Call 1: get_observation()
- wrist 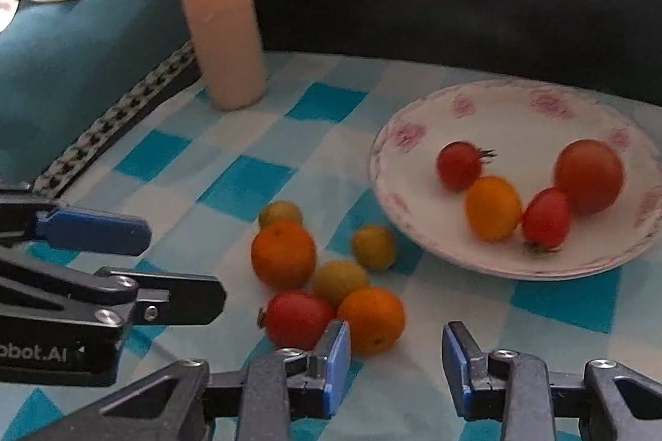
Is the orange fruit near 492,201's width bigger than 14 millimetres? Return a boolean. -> true
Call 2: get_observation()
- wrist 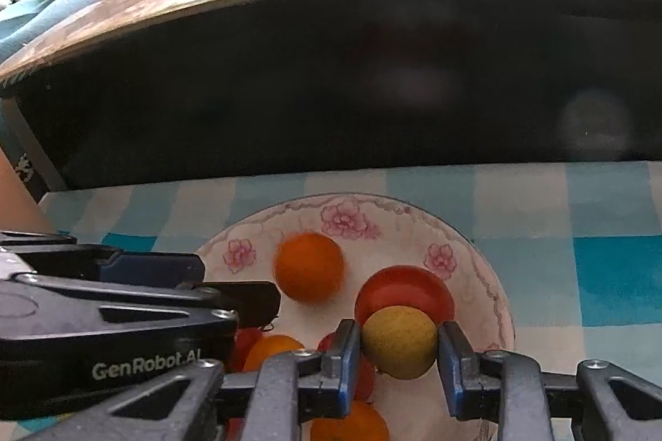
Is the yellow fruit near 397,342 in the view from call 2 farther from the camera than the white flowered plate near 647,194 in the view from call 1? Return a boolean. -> false
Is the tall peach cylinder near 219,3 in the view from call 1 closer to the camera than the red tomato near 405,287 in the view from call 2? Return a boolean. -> false
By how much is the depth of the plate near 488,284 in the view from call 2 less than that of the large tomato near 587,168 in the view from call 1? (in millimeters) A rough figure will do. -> 40
